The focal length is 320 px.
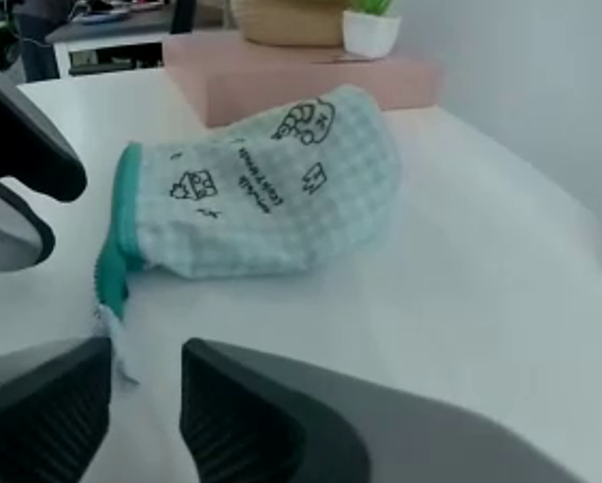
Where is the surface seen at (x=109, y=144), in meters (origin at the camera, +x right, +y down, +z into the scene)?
(-0.170, -0.088, 0.249)

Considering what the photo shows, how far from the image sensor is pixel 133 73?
1.334ft

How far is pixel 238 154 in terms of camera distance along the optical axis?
207 mm

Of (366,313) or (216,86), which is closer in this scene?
(366,313)

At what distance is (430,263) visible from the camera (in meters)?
0.218

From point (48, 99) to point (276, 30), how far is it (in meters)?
0.321

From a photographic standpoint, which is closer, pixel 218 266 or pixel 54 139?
pixel 54 139

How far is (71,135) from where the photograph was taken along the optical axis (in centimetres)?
25.0

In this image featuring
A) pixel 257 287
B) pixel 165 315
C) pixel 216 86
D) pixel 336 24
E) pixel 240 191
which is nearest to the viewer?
pixel 165 315

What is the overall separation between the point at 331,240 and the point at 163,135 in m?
0.196

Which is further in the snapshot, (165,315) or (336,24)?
(336,24)

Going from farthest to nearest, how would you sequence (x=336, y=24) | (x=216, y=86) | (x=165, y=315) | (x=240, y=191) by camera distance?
(x=336, y=24) → (x=216, y=86) → (x=240, y=191) → (x=165, y=315)

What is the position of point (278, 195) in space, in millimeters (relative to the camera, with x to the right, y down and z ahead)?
(-13, -28, 201)

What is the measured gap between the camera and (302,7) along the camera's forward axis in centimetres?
33.3

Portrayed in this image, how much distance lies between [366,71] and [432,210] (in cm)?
18.8

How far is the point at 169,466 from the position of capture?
106 millimetres

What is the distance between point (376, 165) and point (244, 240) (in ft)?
0.275

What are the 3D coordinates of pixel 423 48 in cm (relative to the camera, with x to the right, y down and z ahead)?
(23.1, -30.7, 52.2)

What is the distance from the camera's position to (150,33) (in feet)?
3.045

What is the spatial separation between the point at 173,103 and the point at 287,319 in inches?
11.56

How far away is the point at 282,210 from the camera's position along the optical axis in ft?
0.648

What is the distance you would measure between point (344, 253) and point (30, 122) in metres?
0.188

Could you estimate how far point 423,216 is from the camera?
9.97 inches
